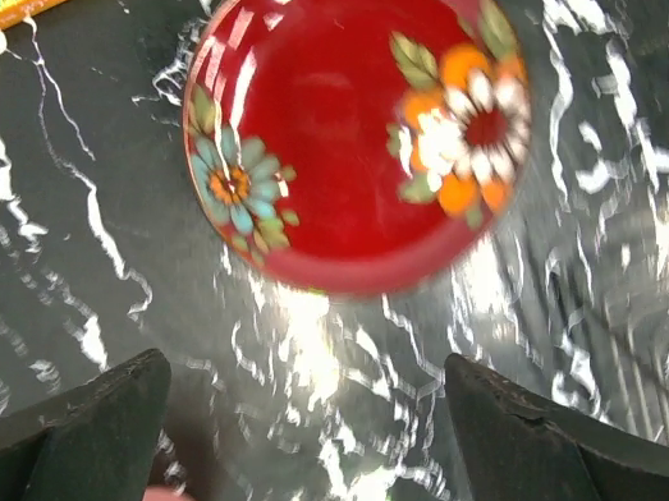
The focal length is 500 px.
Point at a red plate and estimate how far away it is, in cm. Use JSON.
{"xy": [357, 116], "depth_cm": 23.4}
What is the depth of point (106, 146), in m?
0.247
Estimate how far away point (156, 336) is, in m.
0.286
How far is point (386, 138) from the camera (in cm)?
23.7
